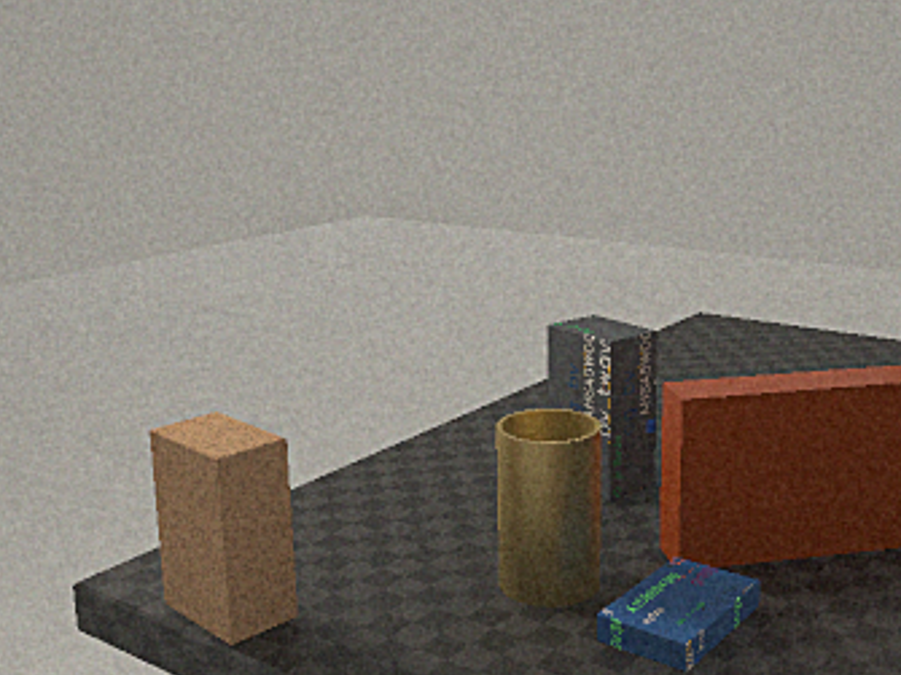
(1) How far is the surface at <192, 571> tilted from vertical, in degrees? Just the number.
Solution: 0
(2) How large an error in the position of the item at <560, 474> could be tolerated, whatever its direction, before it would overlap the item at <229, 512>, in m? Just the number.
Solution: 0.105
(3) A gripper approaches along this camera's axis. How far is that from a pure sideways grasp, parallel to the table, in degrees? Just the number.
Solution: 15
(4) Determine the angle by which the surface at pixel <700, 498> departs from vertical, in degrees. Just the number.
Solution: 0
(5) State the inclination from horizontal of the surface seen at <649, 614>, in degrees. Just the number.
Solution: 1
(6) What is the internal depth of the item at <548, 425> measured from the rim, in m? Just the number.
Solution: 0.086
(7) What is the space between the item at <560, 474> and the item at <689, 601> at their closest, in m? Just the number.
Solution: 0.026
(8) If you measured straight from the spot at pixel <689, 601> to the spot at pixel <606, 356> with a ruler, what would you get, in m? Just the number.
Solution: 0.182
